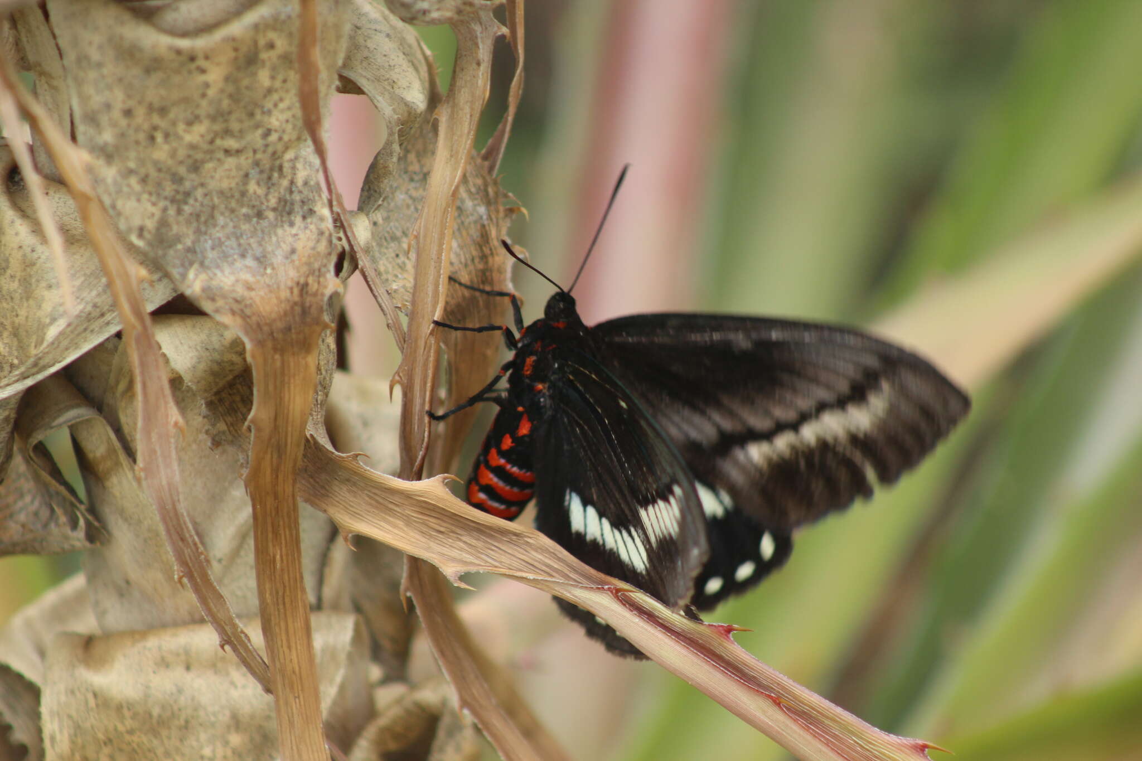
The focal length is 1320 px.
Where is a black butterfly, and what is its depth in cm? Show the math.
Position in the image: (695, 439)
Edge pixels: (475, 462), (964, 412)
Apparent size = √((964 - 475)² + (462 - 412)²) = 492 px
Real size ≈ 5.3 cm
Distance = focal length · real size / apparent size = 1320 · 5.3 / 492 = 14.2 cm
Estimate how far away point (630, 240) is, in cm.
17.4
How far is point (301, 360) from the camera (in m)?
0.089
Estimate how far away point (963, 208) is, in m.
0.170
